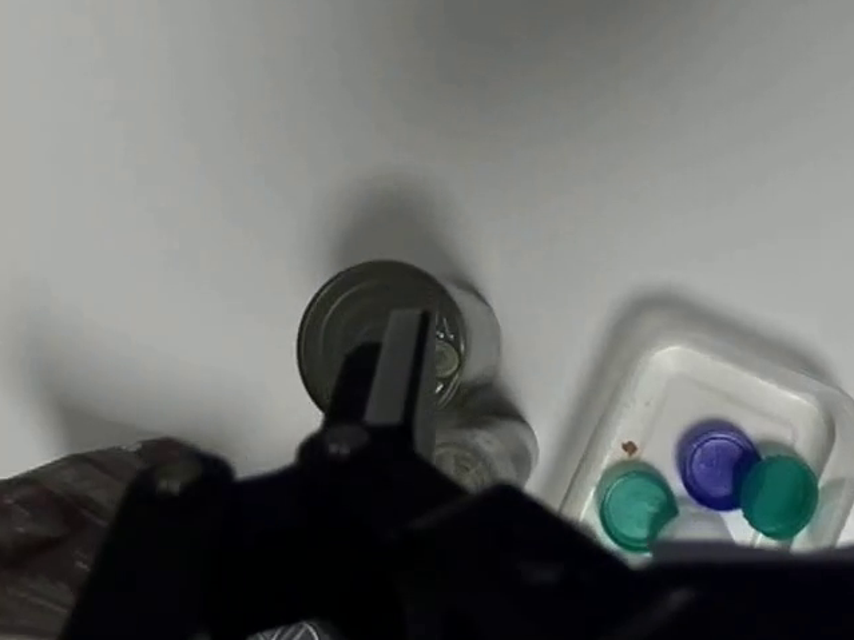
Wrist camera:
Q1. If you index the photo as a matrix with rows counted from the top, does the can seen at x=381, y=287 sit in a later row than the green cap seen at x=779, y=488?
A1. No.

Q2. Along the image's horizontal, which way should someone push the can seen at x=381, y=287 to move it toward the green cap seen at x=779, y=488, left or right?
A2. Right.

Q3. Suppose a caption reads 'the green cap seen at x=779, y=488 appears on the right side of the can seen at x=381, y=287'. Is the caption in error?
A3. No.

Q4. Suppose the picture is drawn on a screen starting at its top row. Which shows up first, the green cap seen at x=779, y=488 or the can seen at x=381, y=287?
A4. The can.

